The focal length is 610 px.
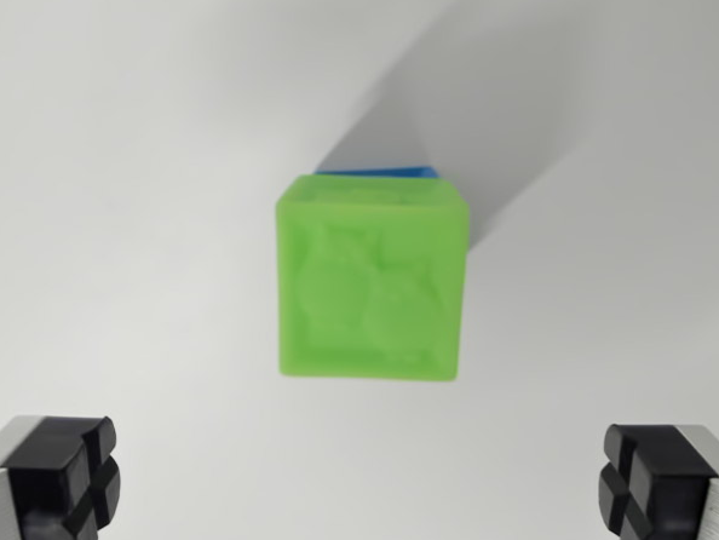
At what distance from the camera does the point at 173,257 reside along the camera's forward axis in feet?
0.934

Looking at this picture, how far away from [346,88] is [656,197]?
0.145 m

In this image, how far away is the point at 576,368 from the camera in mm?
296

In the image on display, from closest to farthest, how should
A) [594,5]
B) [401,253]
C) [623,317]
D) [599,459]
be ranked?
1. [401,253]
2. [594,5]
3. [623,317]
4. [599,459]

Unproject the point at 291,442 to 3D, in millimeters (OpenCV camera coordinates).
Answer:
(-35, 87, 311)

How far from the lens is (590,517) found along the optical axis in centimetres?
32.0

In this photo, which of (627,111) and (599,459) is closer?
(627,111)

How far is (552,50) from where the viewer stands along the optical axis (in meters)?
0.255

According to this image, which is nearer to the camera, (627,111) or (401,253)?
(401,253)

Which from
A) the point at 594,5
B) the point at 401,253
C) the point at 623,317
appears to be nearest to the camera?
the point at 401,253

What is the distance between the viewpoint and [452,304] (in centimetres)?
18.0

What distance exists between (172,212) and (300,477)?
0.148 m

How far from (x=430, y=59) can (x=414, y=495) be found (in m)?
0.214

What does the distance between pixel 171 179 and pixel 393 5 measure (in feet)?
0.396

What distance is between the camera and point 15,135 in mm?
270

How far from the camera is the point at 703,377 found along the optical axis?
29.6cm

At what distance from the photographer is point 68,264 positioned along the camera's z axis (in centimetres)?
28.7

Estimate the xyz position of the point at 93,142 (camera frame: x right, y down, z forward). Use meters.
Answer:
(-0.115, -0.055, 0.270)

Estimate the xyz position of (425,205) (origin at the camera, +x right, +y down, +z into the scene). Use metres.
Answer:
(0.019, -0.019, 0.178)

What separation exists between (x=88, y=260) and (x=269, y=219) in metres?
0.086

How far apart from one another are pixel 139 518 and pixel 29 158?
18.9 cm

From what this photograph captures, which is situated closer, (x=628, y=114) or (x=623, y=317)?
(x=628, y=114)

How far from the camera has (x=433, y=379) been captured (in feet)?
0.611
